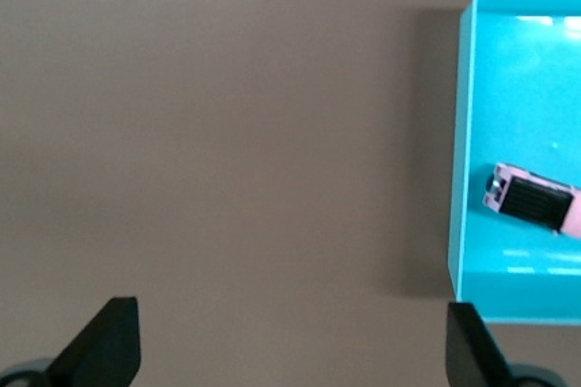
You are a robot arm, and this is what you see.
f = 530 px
Query: Need the left-right offset of the bin at pixel [459, 162] wrt the fingertips.
A) left: 148mm
B) right: 148mm
Result: B)
Query: How far does the hand have to reach forward to get level with the bin at pixel [459, 162]?
A) 178mm
B) 383mm
Result: B)
